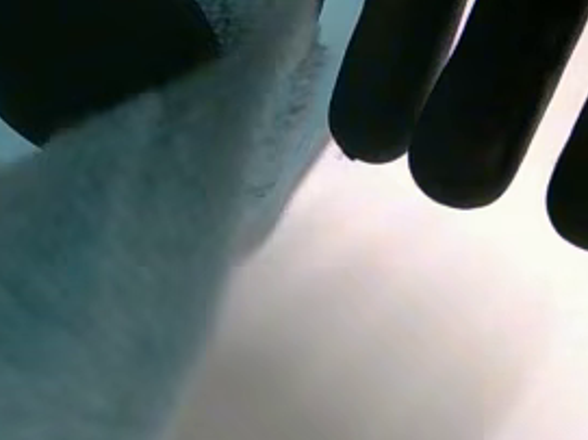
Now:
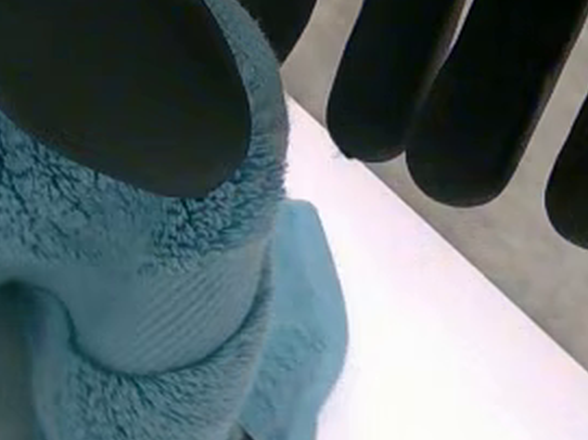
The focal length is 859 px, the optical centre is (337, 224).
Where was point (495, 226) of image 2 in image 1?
out of view
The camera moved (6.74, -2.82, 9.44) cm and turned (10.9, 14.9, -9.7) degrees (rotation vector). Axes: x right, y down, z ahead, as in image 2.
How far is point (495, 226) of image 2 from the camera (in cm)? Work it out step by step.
In image 1: out of view, so can't triangulate
Estimated depth ~ 66.4 cm
